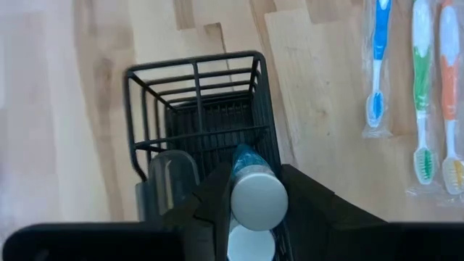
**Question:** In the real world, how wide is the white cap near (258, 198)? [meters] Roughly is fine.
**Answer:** 0.02 meters.

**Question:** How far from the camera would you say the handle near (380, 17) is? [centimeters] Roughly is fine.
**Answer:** 23 centimeters.

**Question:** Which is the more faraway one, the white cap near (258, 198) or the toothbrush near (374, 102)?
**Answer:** The toothbrush.

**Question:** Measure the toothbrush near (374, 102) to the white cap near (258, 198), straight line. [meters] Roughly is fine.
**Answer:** 0.19 meters.

